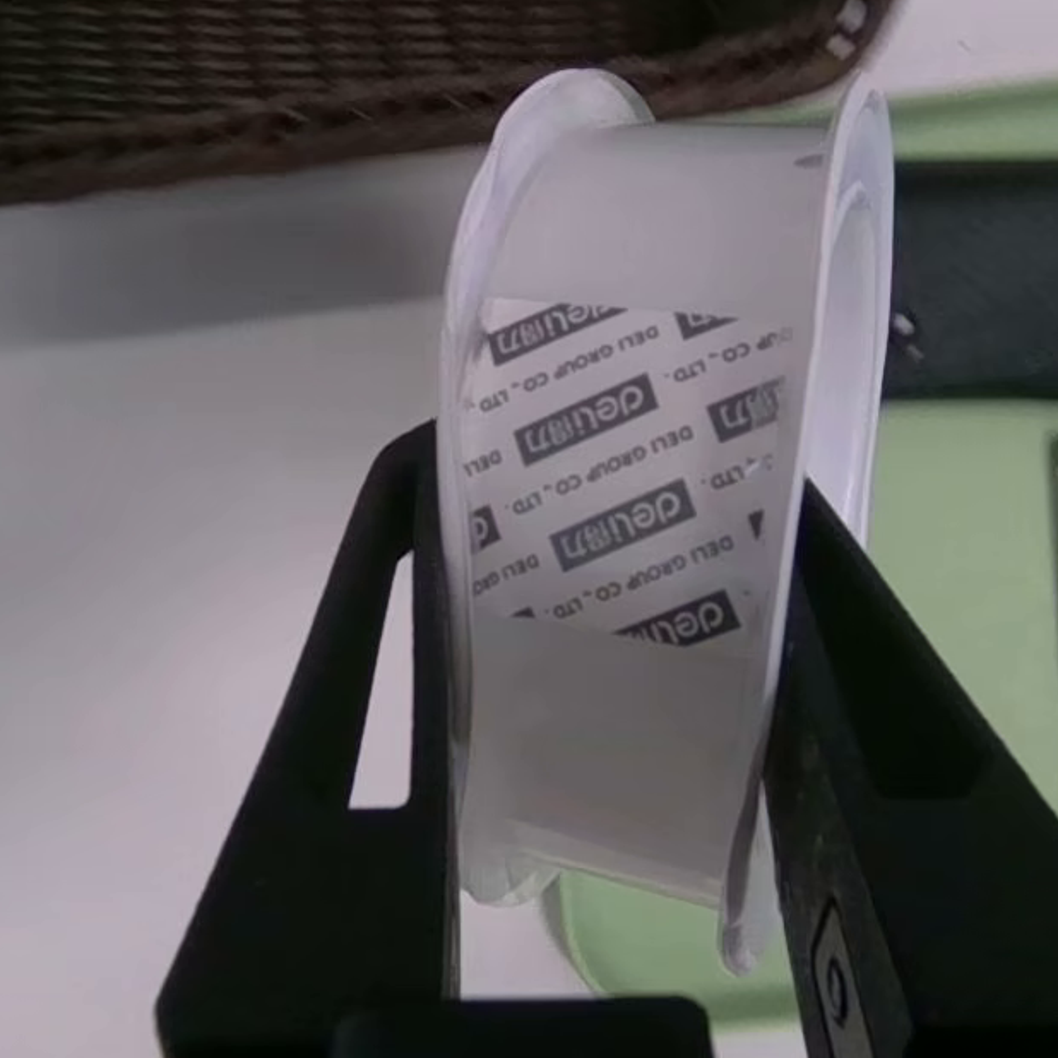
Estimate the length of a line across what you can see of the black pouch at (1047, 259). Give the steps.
Real span ≈ 6.7 cm
Edges: (1044, 401), (1050, 158)
Apparent span = √((1050 − 1044)² + (401 − 158)²) = 243 px
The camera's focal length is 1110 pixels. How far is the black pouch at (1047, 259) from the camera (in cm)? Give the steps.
Distance from the camera = focal length × real span ÷ apparent span = 1110 × 6.7 ÷ 243 = 30.6 cm
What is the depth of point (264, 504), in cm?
34.7
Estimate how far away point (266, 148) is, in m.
0.257
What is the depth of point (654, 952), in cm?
32.4
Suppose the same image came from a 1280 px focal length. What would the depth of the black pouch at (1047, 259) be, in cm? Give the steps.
Distance from the camera = focal length × real span ÷ apparent span = 1280 × 6.7 ÷ 243 = 35.3 cm
